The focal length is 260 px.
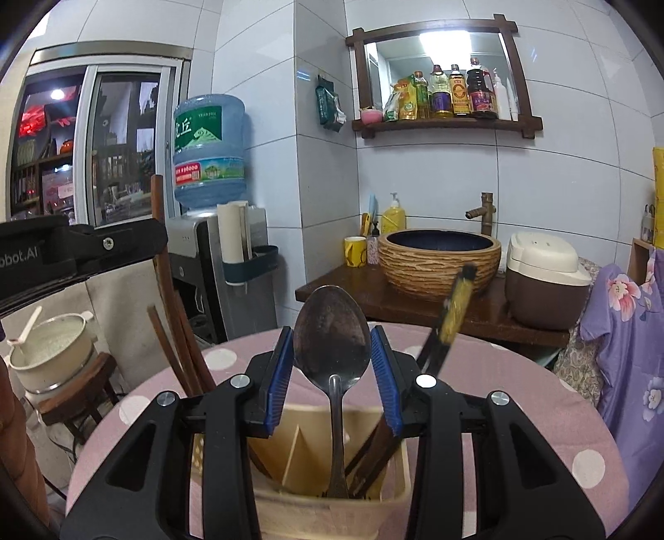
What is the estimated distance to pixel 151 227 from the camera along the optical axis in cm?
9.8

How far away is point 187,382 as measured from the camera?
0.464ft

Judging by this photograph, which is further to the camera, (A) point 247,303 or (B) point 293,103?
(A) point 247,303

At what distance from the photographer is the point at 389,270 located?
0.680 m

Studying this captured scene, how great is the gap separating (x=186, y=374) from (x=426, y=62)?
1.193 meters

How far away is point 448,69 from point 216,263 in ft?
3.627

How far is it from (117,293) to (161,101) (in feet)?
2.535

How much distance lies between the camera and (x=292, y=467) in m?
0.133

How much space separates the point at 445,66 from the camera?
703 mm

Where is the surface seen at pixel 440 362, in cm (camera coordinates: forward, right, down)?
(11.6, 5.5, 4.8)

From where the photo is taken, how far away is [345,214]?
100.3cm

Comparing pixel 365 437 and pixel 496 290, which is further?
pixel 496 290

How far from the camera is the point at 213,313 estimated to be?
2.350ft

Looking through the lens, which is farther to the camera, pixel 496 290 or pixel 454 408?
pixel 496 290

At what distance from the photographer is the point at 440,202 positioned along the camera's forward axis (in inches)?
35.73

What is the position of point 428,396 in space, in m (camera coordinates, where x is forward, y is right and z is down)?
(0.069, 0.030, 0.040)

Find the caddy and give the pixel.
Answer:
[332,503]

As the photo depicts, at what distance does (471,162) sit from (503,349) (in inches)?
27.95
